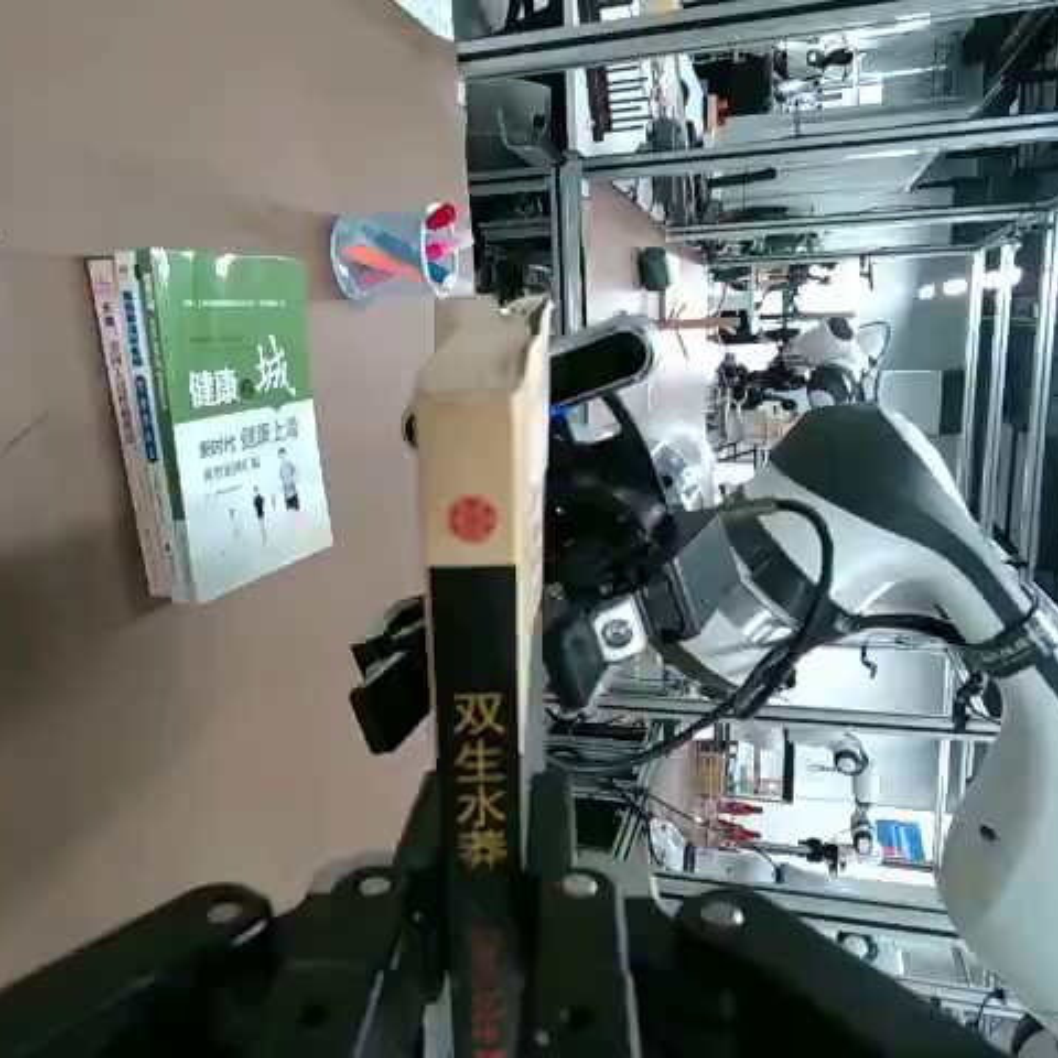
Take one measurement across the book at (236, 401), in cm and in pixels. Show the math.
Actual size ≈ 23.7 cm
Opposite edges: (218, 253), (258, 579)
Size in pixels = √((258 − 218)² + (579 − 253)²) = 328 px
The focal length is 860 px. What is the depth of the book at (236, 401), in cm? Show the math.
Depth = focal length × actual size ÷ size in pixels = 860 × 23.7 ÷ 328 = 62.1 cm
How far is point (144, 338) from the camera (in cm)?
54.7
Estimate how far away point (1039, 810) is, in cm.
42.7
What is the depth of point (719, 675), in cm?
38.8
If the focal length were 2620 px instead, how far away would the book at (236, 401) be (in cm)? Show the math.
Depth = focal length × actual size ÷ size in pixels = 2620 × 23.7 ÷ 328 = 189.3 cm
